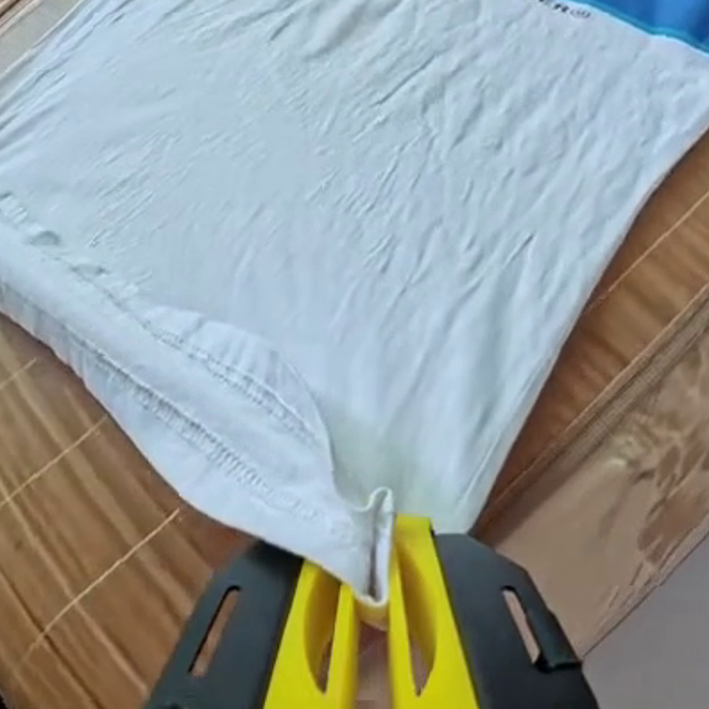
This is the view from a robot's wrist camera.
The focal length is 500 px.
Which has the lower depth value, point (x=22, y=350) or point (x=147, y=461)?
Point (x=147, y=461)
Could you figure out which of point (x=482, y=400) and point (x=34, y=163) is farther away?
Point (x=34, y=163)
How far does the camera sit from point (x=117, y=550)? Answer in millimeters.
196 mm
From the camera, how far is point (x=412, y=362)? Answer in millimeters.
220 mm
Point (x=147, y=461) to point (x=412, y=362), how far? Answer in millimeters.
125 mm
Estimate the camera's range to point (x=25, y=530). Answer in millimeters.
206 mm
